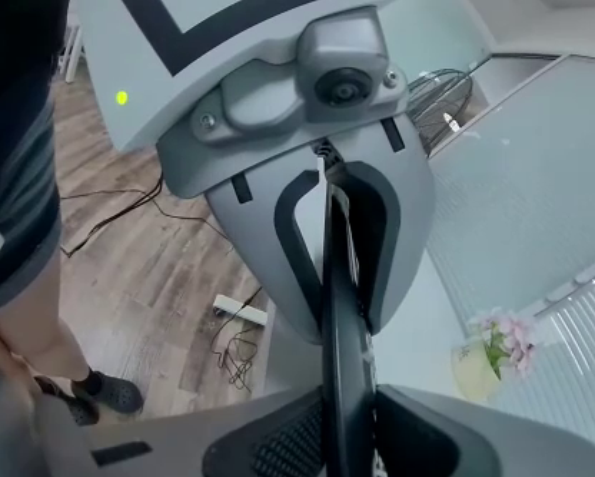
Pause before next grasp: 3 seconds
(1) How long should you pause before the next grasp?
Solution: 3 seconds
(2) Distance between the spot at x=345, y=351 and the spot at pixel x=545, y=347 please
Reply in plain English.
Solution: My estimate is 64.9 centimetres.
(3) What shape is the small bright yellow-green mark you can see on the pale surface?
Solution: Round or oval
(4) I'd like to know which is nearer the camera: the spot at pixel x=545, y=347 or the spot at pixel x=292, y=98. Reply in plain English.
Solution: The spot at pixel x=292, y=98 is closer to the camera.
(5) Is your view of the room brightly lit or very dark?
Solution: Brightly lit
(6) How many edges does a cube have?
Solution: 12 edges
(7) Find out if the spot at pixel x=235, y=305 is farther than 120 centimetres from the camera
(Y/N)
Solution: N.
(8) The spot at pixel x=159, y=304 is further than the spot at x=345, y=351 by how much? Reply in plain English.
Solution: Around 73.2 centimetres deeper.
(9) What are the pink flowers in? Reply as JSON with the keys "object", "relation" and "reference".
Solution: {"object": "pink flowers", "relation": "in", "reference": "pale yellow pot"}
